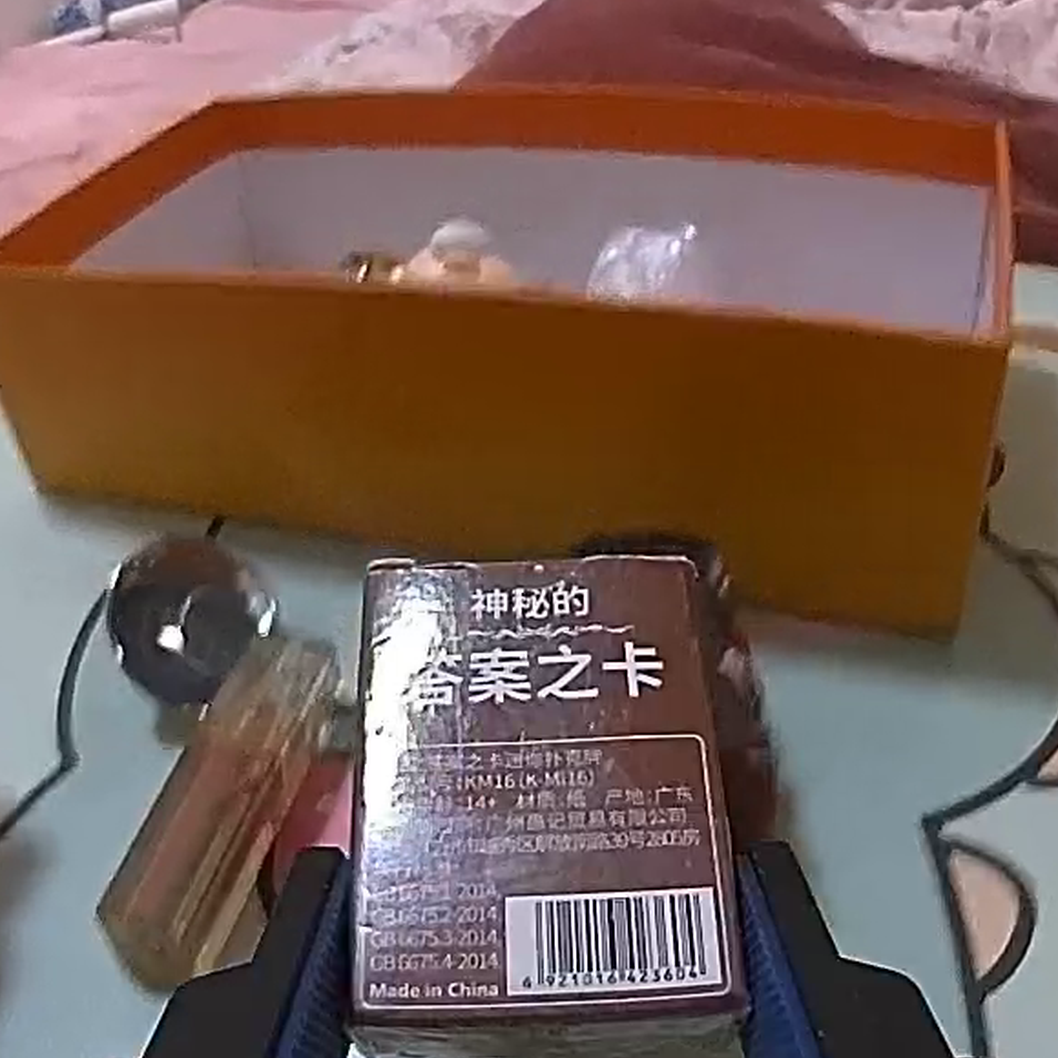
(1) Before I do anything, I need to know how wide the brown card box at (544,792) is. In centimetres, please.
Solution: About 3.9 centimetres, judging by the image.
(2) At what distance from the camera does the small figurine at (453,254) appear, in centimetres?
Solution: Close to 29.4 centimetres.
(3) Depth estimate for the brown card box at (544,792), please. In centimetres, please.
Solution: Around 11.6 centimetres.
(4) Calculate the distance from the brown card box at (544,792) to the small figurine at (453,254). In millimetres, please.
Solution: About 212 millimetres, straight-line.
